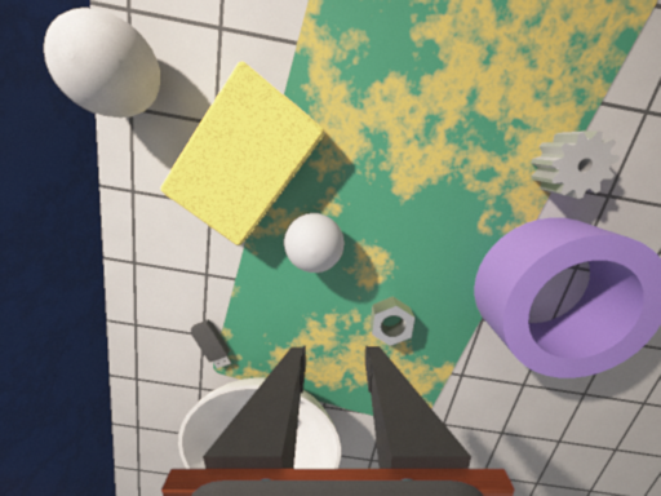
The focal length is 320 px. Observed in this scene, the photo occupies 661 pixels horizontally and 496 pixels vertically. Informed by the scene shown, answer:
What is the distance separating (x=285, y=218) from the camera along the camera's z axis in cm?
25.0

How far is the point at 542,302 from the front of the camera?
0.272 metres

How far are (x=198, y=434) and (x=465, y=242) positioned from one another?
28.7cm

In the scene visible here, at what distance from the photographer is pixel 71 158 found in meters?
0.642

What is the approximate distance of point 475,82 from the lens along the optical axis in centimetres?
21.9

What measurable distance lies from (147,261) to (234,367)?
0.120 metres

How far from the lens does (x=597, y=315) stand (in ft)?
0.819

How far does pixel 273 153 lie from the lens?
0.691 feet

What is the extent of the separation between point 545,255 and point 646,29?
0.161 metres

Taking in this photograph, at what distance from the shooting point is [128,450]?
0.330 m

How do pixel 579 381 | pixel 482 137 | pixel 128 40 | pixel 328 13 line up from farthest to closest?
pixel 579 381, pixel 482 137, pixel 328 13, pixel 128 40

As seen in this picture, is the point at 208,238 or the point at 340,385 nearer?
the point at 208,238

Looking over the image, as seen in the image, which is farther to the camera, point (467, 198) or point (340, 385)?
point (340, 385)

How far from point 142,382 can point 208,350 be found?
85mm

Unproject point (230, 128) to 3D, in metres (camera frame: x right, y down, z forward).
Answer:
(-0.064, -0.077, 0.206)

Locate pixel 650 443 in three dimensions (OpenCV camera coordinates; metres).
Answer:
(0.318, 0.195, 0.320)

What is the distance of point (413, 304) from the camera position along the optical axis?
0.272 metres

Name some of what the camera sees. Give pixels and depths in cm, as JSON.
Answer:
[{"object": "ball", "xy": [314, 243], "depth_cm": 21.2}, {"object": "nut", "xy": [395, 330], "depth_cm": 27.2}, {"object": "plug", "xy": [211, 342], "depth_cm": 27.6}, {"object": "gear", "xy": [567, 158], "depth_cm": 21.1}, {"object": "sponge", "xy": [242, 155], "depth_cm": 21.1}]
